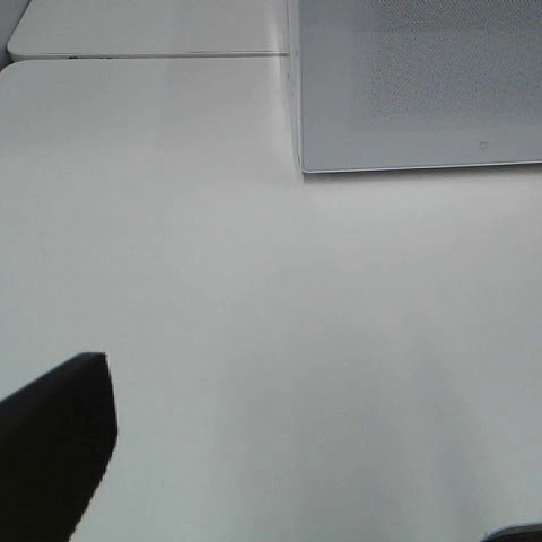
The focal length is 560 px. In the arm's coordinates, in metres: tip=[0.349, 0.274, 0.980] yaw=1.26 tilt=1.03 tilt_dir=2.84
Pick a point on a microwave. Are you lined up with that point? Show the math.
Microwave: pixel (403, 84)
Spot straight below the gripper: below the image
Error right in the image ~ 0.049 m
Error up in the image ~ 0.319 m
Image right, in the arm's axes = (cos(yaw), sin(yaw)) = (cos(1.26), sin(1.26)) = (0.306, 0.952)
Image up, in the arm's axes = (-sin(yaw), cos(yaw)) = (-0.952, 0.306)
Move = error right * image right + error up * image up = 0.049 * (0.306, 0.952) + 0.319 * (-0.952, 0.306) = (-0.289, 0.144) m
Goal = tip + move = (0.349, 0.274) + (-0.289, 0.144) = (0.060, 0.418) m
Length of the move = sqrt((-0.289)**2 + 0.144**2) = 0.323 m
Lined up (within 0.02 m)? 0.323 >= 0.02, so no
